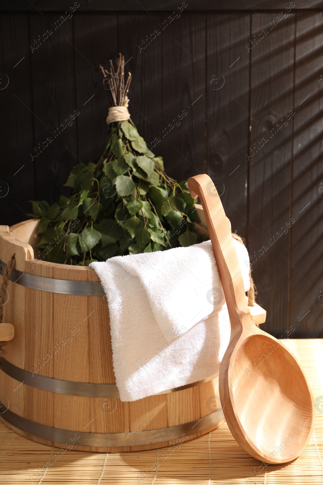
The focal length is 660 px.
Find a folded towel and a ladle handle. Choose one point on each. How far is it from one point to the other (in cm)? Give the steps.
Folded towel: pixel (167, 316), depth ≈ 80.7 cm
Ladle handle: pixel (222, 251), depth ≈ 86.0 cm
Offset across the image ≈ 10.7 cm
Depth offset = 86.0 - 80.7 = 5.3 cm
Total distance = sqrt(offset across the image^2 + depth offset^2) = sqrt(10.7^2 + 5.3^2) = 11.9 cm
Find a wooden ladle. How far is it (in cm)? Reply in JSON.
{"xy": [255, 359], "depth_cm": 88.7}
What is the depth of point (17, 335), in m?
0.881
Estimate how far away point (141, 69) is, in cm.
109.7
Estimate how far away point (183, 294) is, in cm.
82.5
